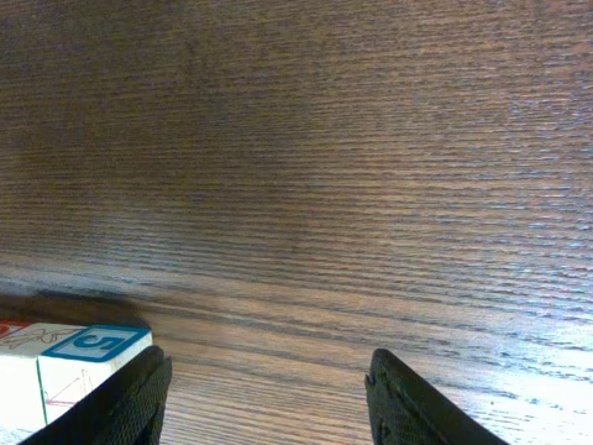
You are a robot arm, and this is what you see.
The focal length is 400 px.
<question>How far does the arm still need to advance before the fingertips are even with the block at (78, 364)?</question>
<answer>3.2 cm.</answer>
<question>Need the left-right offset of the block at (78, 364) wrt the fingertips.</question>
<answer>Left: 6.5 cm.</answer>
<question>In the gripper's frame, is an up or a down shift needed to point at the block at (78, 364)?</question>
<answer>Down.</answer>
